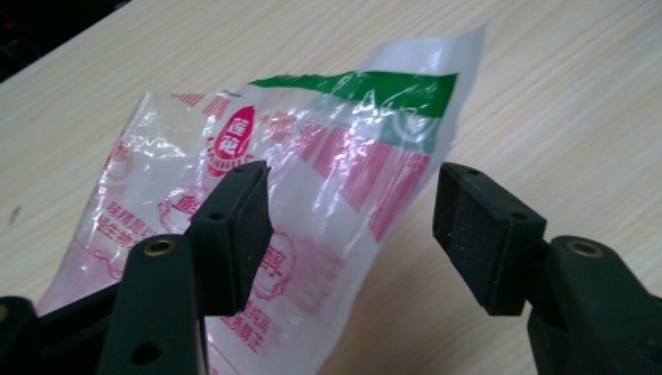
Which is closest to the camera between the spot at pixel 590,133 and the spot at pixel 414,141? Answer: the spot at pixel 414,141
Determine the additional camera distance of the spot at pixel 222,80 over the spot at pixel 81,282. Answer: 13.7 cm
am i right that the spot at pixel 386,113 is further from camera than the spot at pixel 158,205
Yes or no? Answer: no
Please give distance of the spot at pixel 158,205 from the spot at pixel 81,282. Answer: 3.2 cm
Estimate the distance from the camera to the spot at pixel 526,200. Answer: 14.0 cm
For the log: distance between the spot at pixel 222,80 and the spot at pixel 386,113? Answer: 18.0 cm
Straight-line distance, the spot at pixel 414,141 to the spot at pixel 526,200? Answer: 7.7 cm
